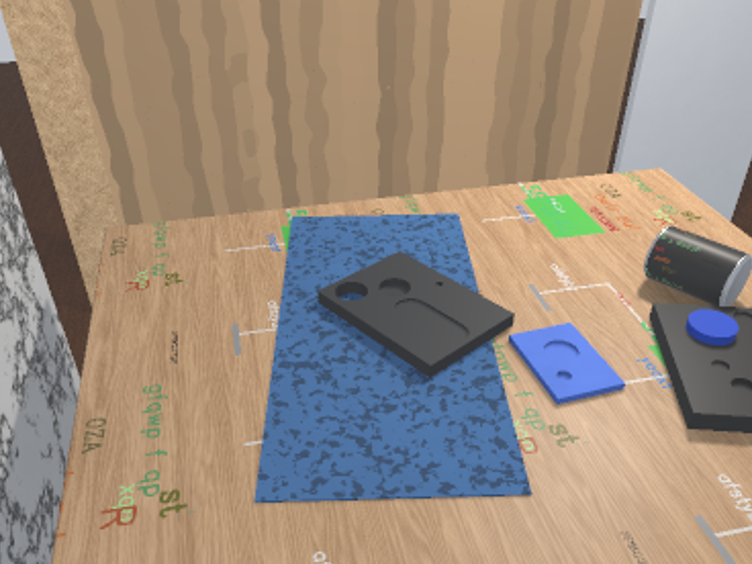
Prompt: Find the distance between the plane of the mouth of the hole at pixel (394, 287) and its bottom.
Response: 1.1 cm

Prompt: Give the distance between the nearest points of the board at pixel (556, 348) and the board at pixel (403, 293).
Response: 1.4 cm

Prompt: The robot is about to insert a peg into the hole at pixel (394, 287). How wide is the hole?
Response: 4.2 cm

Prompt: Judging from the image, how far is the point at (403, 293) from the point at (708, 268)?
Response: 37.6 cm

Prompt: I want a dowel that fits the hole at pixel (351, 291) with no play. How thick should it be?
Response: 4.3 cm

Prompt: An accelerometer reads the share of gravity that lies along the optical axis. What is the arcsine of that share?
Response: 33 degrees

